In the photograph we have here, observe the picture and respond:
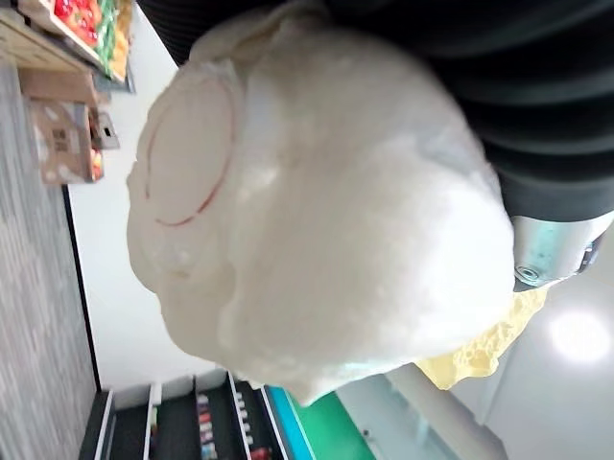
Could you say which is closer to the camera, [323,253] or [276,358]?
[323,253]

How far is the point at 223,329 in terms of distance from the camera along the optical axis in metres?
0.100

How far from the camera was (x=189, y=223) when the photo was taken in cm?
10.2

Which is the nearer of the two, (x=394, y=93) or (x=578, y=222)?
(x=394, y=93)

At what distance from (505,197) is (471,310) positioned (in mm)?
41

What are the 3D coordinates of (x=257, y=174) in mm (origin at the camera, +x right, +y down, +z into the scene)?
(-18, -20, 90)

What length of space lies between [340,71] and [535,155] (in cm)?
5.1

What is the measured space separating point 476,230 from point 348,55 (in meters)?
0.050

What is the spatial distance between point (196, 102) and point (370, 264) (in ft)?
0.268

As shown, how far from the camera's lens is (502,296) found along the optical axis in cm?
7.8

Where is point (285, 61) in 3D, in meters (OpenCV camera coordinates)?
(-0.007, -0.043, 0.070)

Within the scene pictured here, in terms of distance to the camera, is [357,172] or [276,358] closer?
[357,172]

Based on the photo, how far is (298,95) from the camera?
7.0cm

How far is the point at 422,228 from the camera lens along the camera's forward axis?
63 millimetres

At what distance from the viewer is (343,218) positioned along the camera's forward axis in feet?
0.209

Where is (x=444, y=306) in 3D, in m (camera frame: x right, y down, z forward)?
(0.030, 0.016, 0.067)

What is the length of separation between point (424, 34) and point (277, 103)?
0.122 ft

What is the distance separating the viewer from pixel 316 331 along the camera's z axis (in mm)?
68

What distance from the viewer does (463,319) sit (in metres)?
0.072

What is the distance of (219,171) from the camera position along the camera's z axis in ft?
0.309
